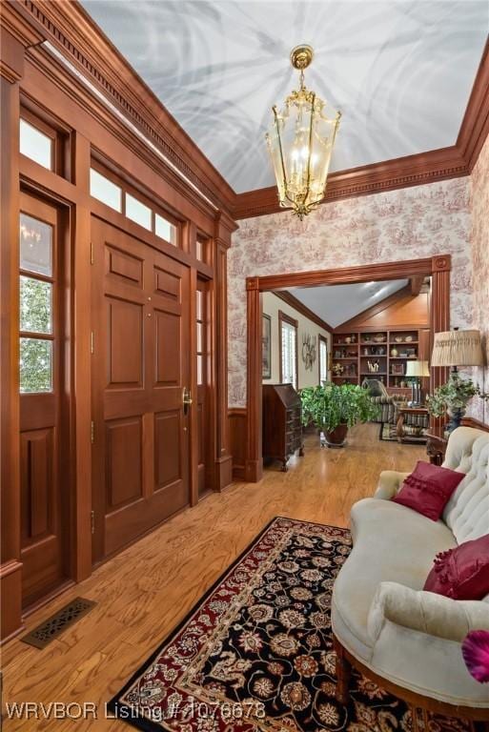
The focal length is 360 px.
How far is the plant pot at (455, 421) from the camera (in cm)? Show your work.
Edge pixels: (458, 407), (447, 436)
Physical span ~ 24.2 cm
Apparent span = sqrt((458 - 447)**2 + (436 - 407)**2) = 31 px
Distance = focal length * physical span / apparent span = 360 * 24.2 / 31 = 281.0 cm
